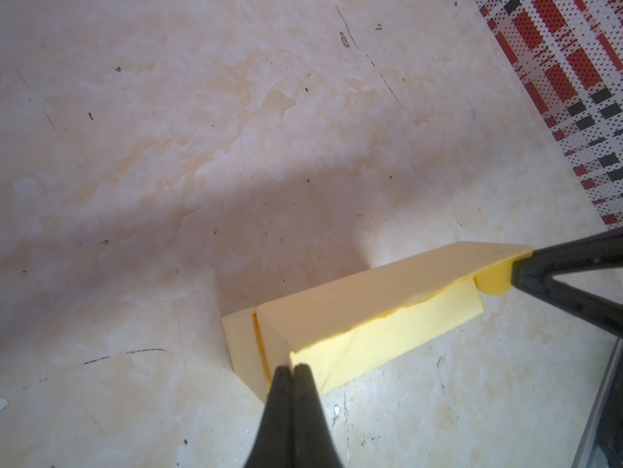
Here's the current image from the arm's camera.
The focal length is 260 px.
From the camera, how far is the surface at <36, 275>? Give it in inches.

6.2 inches

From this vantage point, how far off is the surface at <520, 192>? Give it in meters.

0.434 meters

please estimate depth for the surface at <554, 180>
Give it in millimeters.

490 millimeters

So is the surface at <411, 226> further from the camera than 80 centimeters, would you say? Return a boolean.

false

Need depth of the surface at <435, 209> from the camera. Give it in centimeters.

33.8 centimeters

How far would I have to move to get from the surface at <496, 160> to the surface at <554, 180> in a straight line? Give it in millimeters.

154 millimeters

